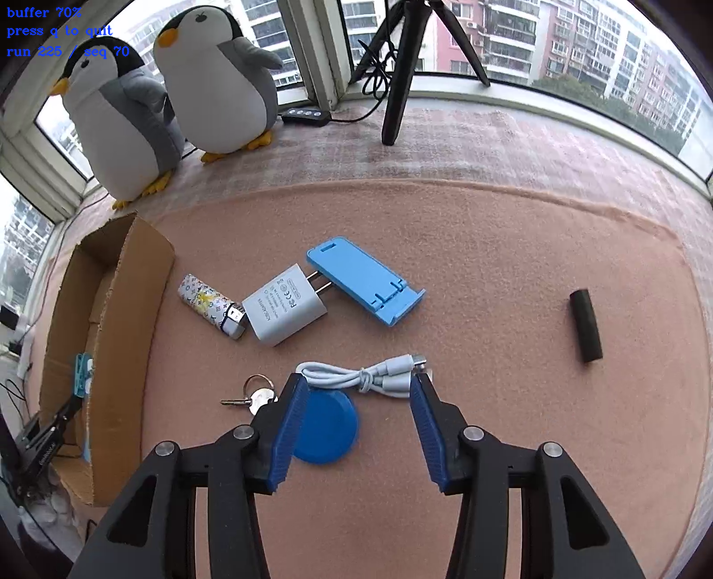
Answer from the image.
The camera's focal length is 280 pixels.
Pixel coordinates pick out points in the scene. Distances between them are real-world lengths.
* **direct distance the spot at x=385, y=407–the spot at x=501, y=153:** 26.7 cm
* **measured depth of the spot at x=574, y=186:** 19.9 cm
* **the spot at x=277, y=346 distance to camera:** 18.3 cm
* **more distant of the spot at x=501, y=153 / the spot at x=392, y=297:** The spot at x=501, y=153
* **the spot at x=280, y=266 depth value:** 20.6 cm
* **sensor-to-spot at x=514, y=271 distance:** 17.7 cm
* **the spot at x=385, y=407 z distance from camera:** 15.9 cm
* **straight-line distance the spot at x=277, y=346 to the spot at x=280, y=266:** 6.4 cm
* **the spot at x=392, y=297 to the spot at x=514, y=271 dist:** 9.5 cm
